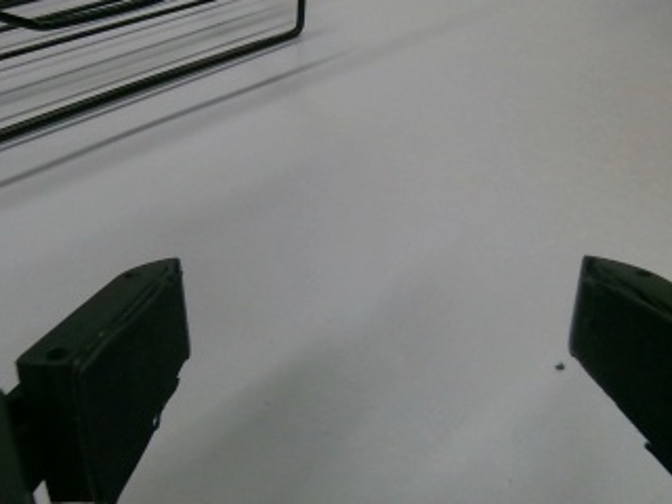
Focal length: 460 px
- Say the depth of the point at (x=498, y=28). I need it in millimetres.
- 269 mm
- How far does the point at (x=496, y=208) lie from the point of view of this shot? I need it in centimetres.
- 18.8 cm
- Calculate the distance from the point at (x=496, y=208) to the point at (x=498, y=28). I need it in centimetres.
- 14.4 cm
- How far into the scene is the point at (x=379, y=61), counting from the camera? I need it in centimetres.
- 24.1 cm
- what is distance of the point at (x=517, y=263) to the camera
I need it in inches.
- 6.8 in
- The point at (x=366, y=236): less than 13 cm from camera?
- nope
